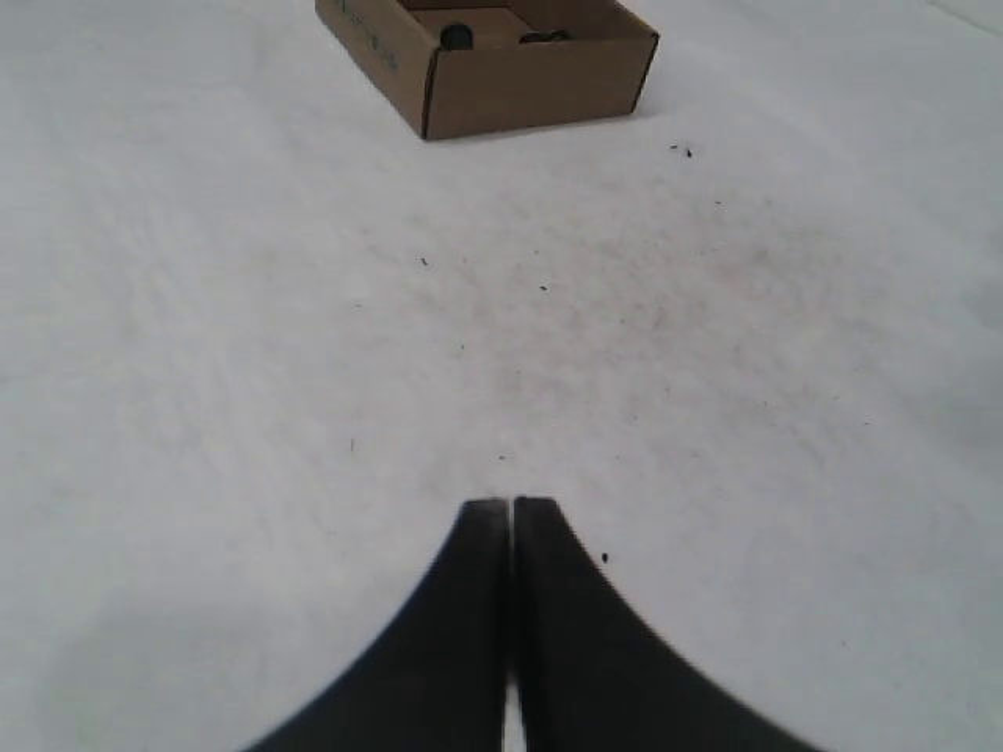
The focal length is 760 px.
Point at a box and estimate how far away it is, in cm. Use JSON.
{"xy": [525, 86], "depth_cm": 43.0}
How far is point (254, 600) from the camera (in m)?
0.23
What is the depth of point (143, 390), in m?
0.27
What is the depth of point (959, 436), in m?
0.34
